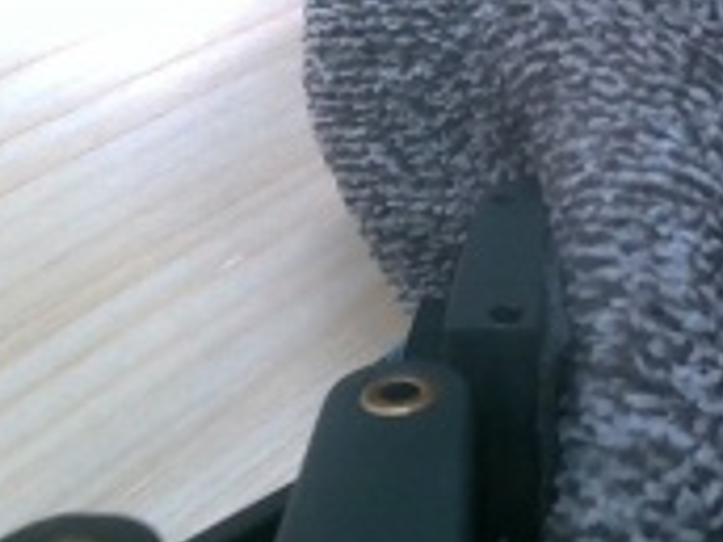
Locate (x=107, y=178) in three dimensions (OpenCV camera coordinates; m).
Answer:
(-0.042, -0.016, 0.170)

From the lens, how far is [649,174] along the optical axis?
0.077 m

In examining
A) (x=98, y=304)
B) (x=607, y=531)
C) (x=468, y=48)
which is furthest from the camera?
(x=98, y=304)

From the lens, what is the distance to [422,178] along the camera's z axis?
10.9 centimetres

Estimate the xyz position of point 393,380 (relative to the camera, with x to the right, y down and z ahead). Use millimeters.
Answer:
(3, 8, 72)

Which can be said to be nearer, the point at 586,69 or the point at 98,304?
the point at 586,69

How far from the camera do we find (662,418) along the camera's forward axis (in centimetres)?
6.8

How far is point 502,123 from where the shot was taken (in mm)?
96

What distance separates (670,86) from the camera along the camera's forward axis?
80 mm

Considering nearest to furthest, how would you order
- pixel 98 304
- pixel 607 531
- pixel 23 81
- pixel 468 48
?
pixel 607 531
pixel 468 48
pixel 98 304
pixel 23 81

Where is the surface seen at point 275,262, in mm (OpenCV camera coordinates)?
(-13, -2, 159)

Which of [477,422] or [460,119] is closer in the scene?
[477,422]

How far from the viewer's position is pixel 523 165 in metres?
0.096

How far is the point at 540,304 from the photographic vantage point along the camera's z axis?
0.074 meters

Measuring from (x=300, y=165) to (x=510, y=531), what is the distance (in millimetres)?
106

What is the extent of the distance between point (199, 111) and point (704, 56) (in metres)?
0.114

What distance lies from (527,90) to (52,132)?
11.1cm

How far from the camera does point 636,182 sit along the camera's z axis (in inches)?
3.02

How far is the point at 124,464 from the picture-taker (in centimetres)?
14.3

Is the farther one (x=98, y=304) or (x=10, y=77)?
(x=10, y=77)

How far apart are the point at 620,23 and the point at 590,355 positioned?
3.3 cm

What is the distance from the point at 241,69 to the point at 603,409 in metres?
0.129

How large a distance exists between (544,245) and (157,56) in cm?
12.3
